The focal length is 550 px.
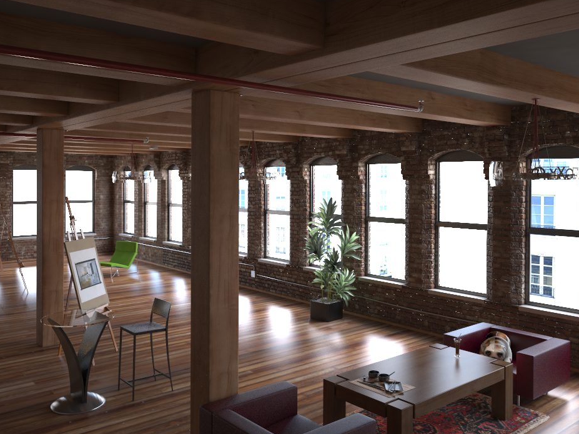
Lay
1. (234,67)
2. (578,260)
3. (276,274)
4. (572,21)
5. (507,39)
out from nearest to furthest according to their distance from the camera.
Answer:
(572,21) → (507,39) → (234,67) → (578,260) → (276,274)

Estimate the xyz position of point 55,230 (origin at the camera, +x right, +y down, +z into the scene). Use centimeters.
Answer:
(-333, 18, 795)

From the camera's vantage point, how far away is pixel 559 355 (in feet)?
19.8

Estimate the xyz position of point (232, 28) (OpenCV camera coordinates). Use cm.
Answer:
(-29, -96, 277)

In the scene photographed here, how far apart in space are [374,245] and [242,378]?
3845mm

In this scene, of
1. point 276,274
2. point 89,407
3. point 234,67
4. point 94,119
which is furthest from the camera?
point 276,274

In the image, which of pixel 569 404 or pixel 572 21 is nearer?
pixel 572 21

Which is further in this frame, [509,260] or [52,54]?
[509,260]

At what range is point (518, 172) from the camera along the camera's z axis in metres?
4.80

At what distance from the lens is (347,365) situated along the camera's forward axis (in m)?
7.18

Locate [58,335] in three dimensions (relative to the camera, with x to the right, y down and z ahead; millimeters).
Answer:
(-2400, 1222, 5855)

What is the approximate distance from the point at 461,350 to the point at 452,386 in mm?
1148

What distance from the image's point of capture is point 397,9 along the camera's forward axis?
2.76 metres

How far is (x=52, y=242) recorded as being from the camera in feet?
26.0

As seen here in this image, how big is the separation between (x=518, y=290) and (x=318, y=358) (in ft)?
9.40

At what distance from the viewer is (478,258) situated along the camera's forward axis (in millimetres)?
8120

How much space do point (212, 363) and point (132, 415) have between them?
66.3 inches

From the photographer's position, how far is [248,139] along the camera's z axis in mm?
10123

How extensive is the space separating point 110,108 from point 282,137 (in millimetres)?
5192

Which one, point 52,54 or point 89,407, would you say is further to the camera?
point 89,407

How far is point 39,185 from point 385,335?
556 cm

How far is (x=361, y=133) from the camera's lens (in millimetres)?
9505

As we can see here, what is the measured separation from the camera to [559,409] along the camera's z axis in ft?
19.1
